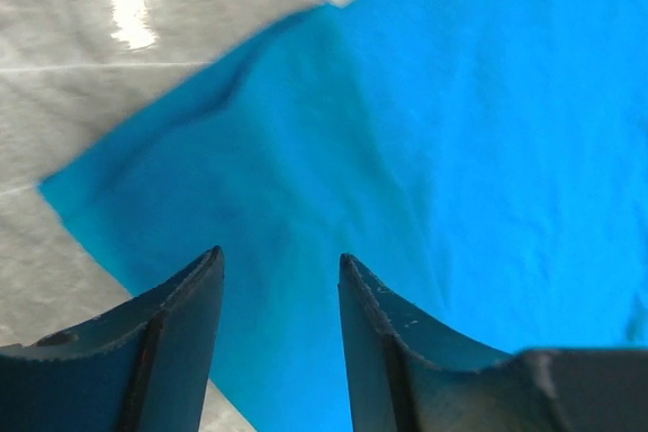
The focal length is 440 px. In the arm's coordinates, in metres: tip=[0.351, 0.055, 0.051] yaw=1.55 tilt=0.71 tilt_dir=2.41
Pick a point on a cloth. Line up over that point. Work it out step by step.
Cloth: pixel (450, 128)
Where the gripper would land: (239, 225)
Error right in the picture ≈ 0.107 m
Error up in the picture ≈ 0.031 m
Picture right, in the arm's axes = (cos(yaw), sin(yaw)) = (cos(1.55), sin(1.55)) = (0.021, 1.000)
Picture up, in the arm's axes = (-sin(yaw), cos(yaw)) = (-1.000, 0.021)
Move = error right × picture right + error up × picture up = 0.107 × (0.021, 1.000) + 0.031 × (-1.000, 0.021) = (-0.029, 0.108) m
Target = tip + move = (0.351, 0.055) + (-0.029, 0.108) = (0.322, 0.163) m
Length of the move = √((-0.029)² + 0.108²) = 0.112 m
Lined up before the move (within 0.02 m)? 0.112 ≥ 0.02, so no
